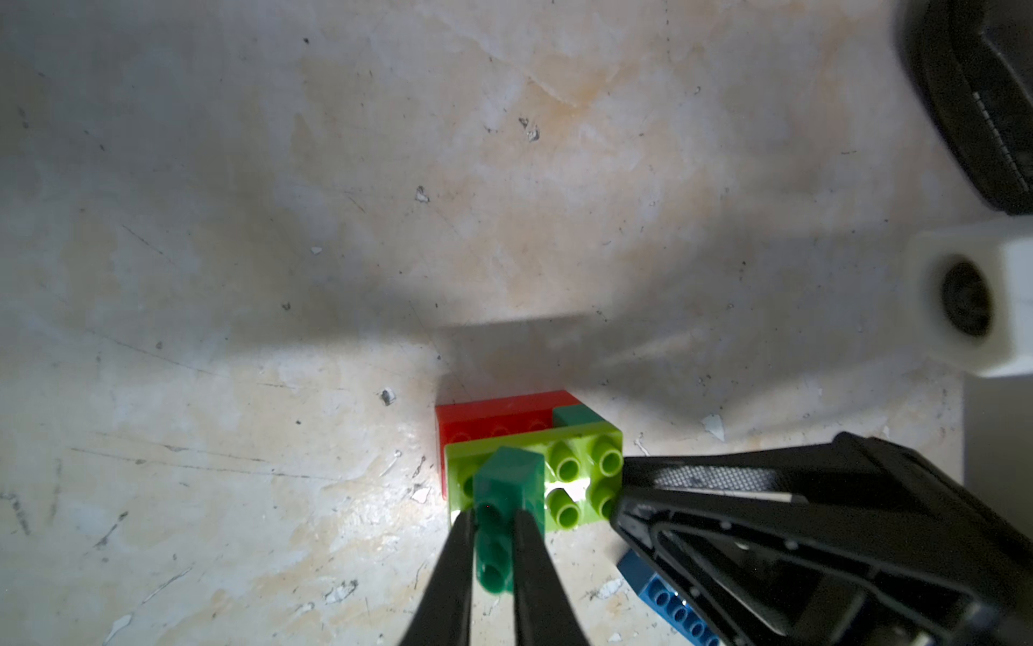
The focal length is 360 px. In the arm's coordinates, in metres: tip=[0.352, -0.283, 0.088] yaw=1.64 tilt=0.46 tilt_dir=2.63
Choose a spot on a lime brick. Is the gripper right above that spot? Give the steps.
Lime brick: at (580, 469)
Spot straight below the gripper: (480, 482)
Offset right in the picture ≈ 0.035 m
Offset up in the picture ≈ 0.001 m
Picture right, in the arm's axes = (cos(yaw), sin(yaw)) = (cos(1.64), sin(1.64)) = (-0.069, 0.998)
Picture up, in the arm's axes = (-sin(yaw), cos(yaw)) = (-0.998, -0.069)
Move = offset right × picture right + offset up × picture up = 0.035 × (-0.069, 0.998) + 0.001 × (-0.998, -0.069) = (-0.003, 0.035) m
Goal = tip + move = (0.352, -0.283) + (-0.003, 0.035) = (0.349, -0.248) m
Distance to move = √((-0.003)² + 0.035²) = 0.035 m
Lined up (within 0.02 m)? 0.035 ≥ 0.02, so no
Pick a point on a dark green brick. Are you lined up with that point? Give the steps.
Dark green brick: at (508, 475)
Spot straight below the gripper: (480, 482)
Offset right in the picture ≈ 0.003 m
Offset up in the picture ≈ 0.013 m
Picture right, in the arm's axes = (cos(yaw), sin(yaw)) = (cos(1.64), sin(1.64)) = (-0.069, 0.998)
Picture up, in the arm's axes = (-sin(yaw), cos(yaw)) = (-0.998, -0.069)
Move = offset right × picture right + offset up × picture up = 0.003 × (-0.069, 0.998) + 0.013 × (-0.998, -0.069) = (-0.013, 0.002) m
Goal = tip + move = (0.352, -0.283) + (-0.013, 0.002) = (0.339, -0.281) m
Distance to move = √((-0.013)² + 0.002²) = 0.013 m
Lined up (within 0.02 m)? 0.013 < 0.02, so yes
